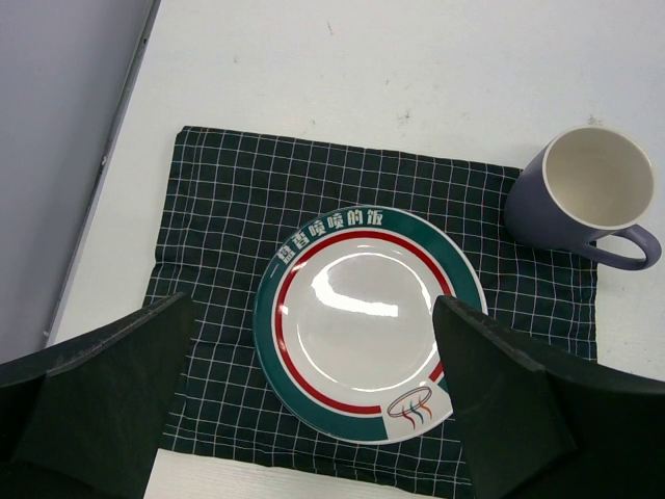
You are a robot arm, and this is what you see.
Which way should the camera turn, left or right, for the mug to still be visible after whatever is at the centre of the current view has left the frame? right
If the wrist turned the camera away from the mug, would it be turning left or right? left
